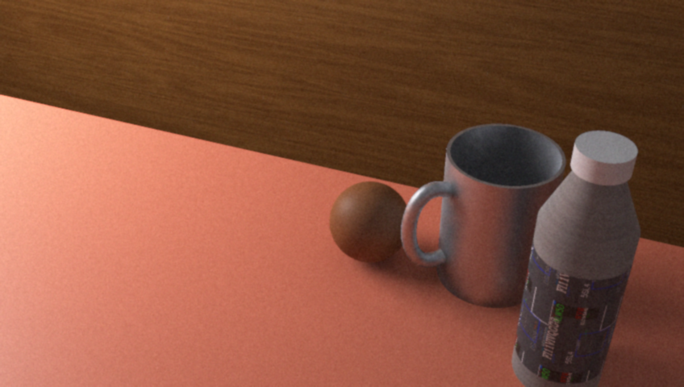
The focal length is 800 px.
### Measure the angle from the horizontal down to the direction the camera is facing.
36 degrees

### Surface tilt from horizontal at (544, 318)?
90 degrees

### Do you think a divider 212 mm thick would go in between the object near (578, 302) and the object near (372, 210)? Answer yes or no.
No

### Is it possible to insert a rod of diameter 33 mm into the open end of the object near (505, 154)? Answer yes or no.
Yes

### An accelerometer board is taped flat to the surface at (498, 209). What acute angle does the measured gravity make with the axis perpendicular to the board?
90 degrees

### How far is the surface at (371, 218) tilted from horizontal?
49 degrees

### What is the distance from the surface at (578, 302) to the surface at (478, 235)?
92 mm

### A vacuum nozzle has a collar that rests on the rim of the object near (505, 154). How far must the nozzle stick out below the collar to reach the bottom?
92 mm

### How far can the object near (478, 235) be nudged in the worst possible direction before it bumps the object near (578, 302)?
28 mm

